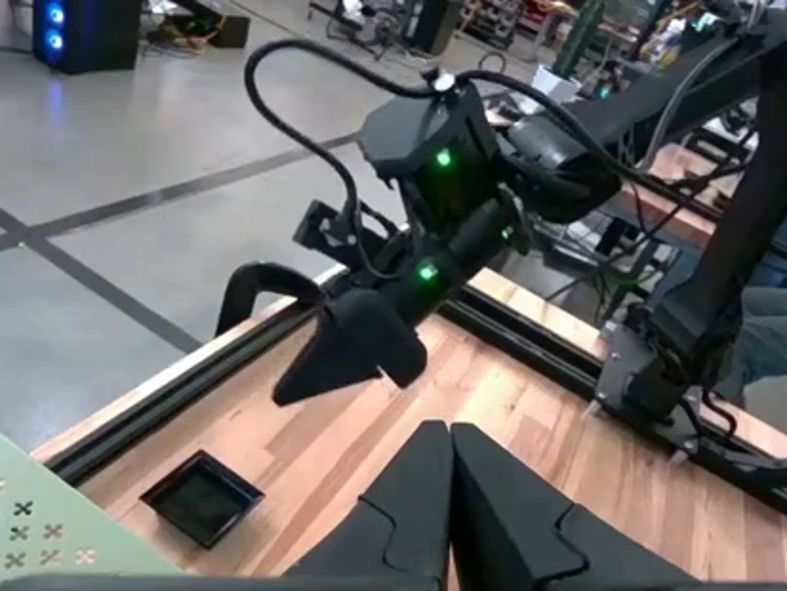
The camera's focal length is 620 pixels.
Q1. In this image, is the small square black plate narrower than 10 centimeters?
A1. Yes

